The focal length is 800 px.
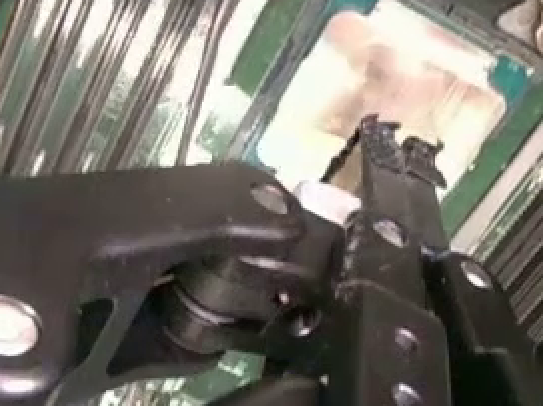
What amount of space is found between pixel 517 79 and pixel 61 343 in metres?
0.12

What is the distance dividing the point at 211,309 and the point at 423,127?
79 mm

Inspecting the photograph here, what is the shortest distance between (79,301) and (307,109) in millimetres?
97

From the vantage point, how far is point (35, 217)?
8.6 centimetres

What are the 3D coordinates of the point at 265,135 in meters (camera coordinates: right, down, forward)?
(-0.001, -0.015, 0.172)

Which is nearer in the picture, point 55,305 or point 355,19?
point 55,305

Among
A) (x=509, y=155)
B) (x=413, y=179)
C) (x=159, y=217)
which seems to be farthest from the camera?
(x=509, y=155)

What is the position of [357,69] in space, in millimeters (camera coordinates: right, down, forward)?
(18, -27, 163)

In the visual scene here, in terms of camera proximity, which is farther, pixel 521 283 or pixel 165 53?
pixel 521 283

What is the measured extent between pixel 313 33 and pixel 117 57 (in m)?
0.04

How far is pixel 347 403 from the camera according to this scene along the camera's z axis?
7.7 cm

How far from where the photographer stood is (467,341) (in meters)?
0.11

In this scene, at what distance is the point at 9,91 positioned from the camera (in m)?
0.17

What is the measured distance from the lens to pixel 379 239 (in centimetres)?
11.9

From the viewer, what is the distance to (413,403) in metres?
0.08

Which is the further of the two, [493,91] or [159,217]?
[493,91]

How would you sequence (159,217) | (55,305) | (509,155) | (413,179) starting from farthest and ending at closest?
(509,155), (413,179), (159,217), (55,305)

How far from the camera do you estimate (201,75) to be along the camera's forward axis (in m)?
0.17

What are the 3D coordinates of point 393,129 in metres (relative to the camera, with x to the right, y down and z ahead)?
(0.026, -0.015, 0.165)

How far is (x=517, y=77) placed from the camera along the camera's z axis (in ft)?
0.53

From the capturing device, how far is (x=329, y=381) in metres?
0.08

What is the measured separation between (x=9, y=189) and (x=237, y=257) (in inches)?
1.19
